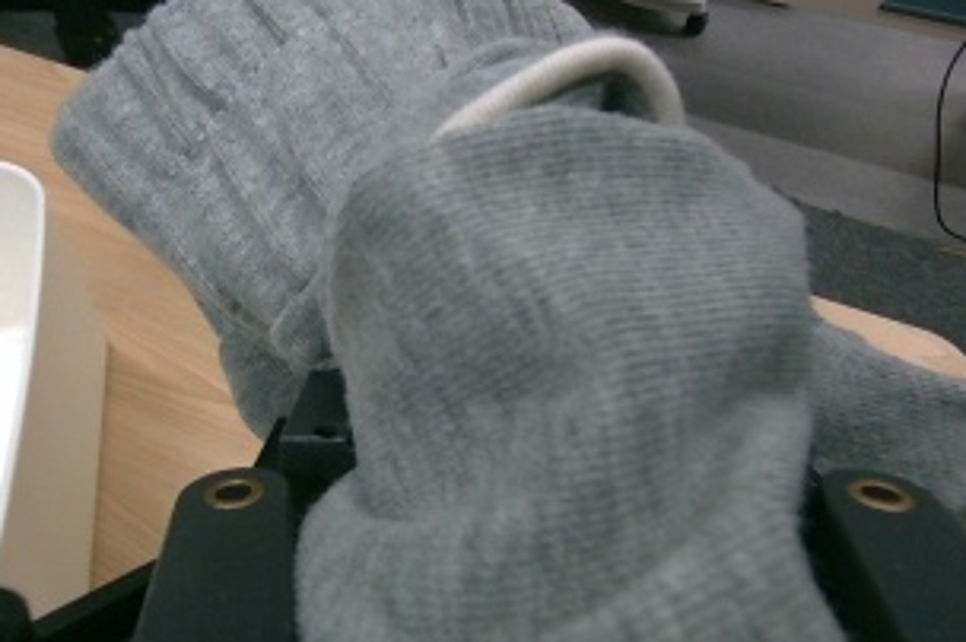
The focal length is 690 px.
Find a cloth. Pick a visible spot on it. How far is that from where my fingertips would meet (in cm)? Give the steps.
Where the fingertips would meet: pixel (507, 373), depth ≈ 11.2 cm
Cloth: pixel (497, 243), depth ≈ 6.8 cm
Ahead = object depth − fingertip depth = 6.8 − 11.2 = -4.4 cm
Right of the fingertips ≈ -0.4 cm
Down from the fingertips ≈ -1.5 cm
Total distance = √(ahead² + right² + down²) = √((-4.4)² + (-0.4)² + (-1.5)²) = 4.7 cm
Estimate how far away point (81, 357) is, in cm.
27.5
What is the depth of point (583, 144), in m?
0.072
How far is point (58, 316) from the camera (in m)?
0.249
